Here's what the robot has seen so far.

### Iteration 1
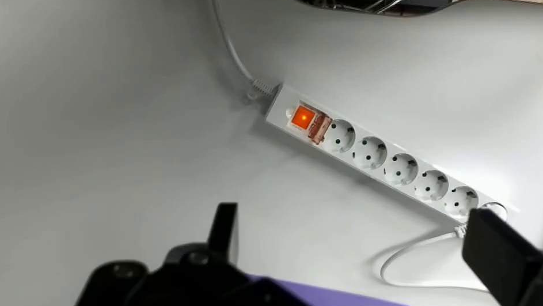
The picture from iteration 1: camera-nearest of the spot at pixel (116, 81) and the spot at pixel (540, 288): The spot at pixel (540, 288).

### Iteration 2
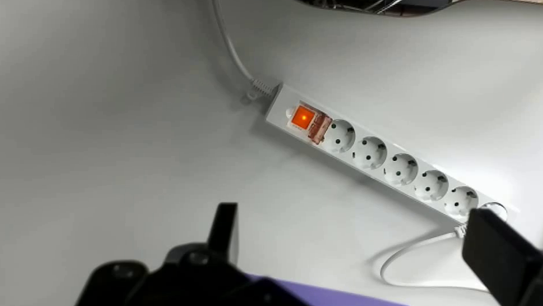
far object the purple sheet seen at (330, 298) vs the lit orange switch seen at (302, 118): The purple sheet.
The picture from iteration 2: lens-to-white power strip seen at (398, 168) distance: 49.9 cm.

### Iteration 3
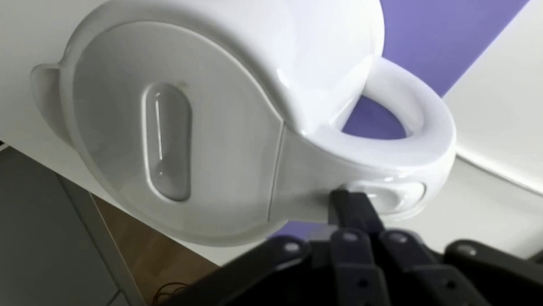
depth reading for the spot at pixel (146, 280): 199.0 cm.

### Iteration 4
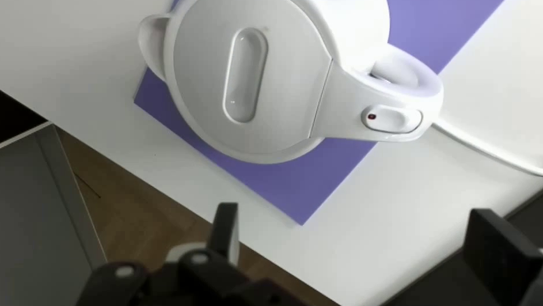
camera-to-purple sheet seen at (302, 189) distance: 50.1 cm.
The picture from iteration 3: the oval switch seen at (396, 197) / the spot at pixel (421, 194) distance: 1.3 cm.
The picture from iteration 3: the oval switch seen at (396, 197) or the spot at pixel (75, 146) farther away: The spot at pixel (75, 146).
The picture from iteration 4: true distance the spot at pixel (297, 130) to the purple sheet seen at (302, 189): 24.1 cm.
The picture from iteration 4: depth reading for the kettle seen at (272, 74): 25.4 cm.
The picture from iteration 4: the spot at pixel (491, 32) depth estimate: 37.1 cm.
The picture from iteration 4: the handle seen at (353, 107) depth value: 25.4 cm.
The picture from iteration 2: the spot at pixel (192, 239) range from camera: 54.9 cm.
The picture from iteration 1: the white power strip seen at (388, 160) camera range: 48.4 cm.
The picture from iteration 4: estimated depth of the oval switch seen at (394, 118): 25.5 cm.
